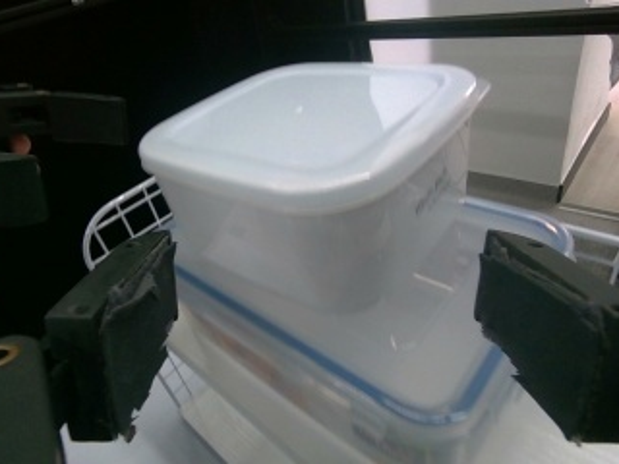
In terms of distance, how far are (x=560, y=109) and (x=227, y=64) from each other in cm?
109.8

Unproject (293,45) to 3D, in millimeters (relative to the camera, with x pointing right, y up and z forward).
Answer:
(-52, 575, 1290)

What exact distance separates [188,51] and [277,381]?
49.57 inches

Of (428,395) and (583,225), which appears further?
(583,225)

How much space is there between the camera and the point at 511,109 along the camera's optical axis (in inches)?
59.13

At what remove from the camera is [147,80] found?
1194mm

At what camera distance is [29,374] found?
5.6 centimetres

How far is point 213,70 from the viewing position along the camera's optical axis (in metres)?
1.324

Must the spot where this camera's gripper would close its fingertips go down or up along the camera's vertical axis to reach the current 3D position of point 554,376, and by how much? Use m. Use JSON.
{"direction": "down", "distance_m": 0.019}

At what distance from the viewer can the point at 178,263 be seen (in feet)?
0.708

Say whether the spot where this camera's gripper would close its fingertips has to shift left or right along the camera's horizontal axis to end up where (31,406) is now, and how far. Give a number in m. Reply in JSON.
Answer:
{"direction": "left", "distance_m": 0.038}

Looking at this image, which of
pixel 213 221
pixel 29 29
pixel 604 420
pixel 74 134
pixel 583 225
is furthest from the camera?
pixel 583 225

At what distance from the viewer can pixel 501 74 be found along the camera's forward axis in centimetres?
145.1

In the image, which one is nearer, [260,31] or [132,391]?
[132,391]

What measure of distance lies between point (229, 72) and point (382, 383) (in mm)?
1369

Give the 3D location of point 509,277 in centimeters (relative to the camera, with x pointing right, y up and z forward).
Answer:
(4.1, -0.9, 8.8)

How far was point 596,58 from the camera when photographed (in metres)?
1.448

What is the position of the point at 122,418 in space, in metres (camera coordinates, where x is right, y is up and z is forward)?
(-0.032, -0.032, 0.070)

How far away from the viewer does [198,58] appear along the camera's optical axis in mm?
1277

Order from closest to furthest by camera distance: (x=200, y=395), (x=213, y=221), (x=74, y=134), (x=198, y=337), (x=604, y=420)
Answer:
(x=604, y=420) < (x=213, y=221) < (x=74, y=134) < (x=198, y=337) < (x=200, y=395)

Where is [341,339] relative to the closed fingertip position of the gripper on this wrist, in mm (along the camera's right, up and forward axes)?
(8, -34, 48)

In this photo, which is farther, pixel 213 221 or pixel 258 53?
pixel 258 53

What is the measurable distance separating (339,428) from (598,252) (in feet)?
4.952

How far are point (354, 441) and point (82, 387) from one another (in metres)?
0.142

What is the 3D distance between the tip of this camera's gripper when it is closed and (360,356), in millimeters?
57

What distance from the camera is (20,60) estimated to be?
37.82 inches

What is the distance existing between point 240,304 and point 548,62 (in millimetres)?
1511
